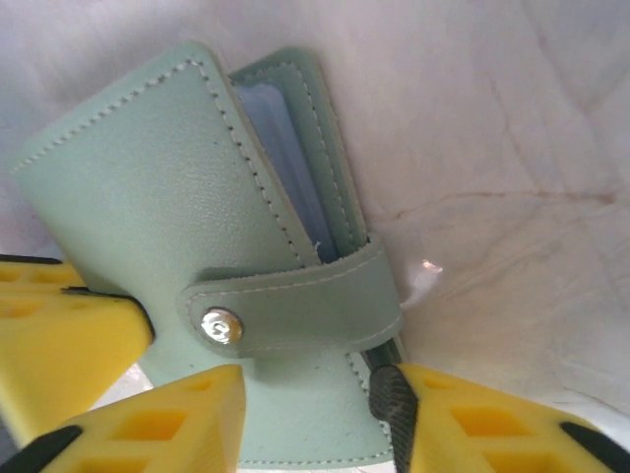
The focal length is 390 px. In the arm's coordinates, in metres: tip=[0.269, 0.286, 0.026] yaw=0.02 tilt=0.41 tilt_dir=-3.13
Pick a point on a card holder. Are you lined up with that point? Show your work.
Card holder: pixel (154, 184)
Going straight down, the gripper lands at: (322, 374)
Gap right in the image ≈ -0.036 m
Gap up in the image ≈ 0.047 m
Image right, in the arm's axes = (cos(yaw), sin(yaw)) = (cos(0.02), sin(0.02)) = (1.000, 0.020)
Image up, in the arm's axes = (-sin(yaw), cos(yaw)) = (-0.020, 1.000)
Move = gap right · image right + gap up · image up = -0.036 · (1.000, 0.020) + 0.047 · (-0.020, 1.000) = (-0.037, 0.046) m
Goal = tip + move = (0.269, 0.286) + (-0.037, 0.046) = (0.232, 0.332) m
Length of the move = √((-0.037)² + 0.046²) = 0.059 m
Lined up (within 0.02 m)? 0.059 ≥ 0.02, so no
